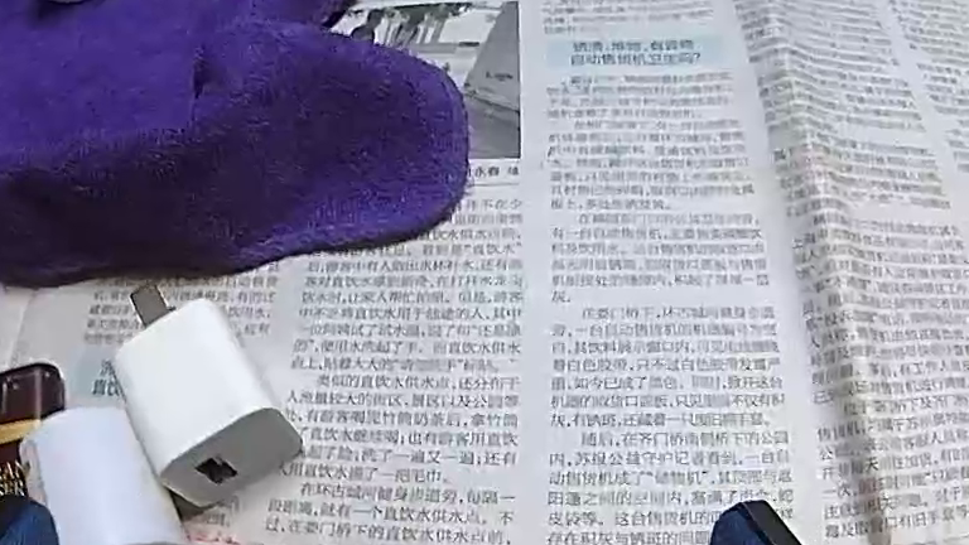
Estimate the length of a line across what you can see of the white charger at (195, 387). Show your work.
Actual span ≈ 2.5 cm
Edge pixels: (134, 426), (247, 355)
Span in the image = √((247 - 134)² + (426 - 355)²) = 133 px
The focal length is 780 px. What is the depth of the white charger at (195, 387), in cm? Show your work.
Depth = focal length × actual span / span in the image = 780 × 2.5 / 133 = 14.7 cm
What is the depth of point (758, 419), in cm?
14.0
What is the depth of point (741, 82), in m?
0.181
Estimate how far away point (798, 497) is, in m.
0.130
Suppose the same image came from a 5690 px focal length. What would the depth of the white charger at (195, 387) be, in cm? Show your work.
Depth = focal length × actual span / span in the image = 5690 × 2.5 / 133 = 107.0 cm
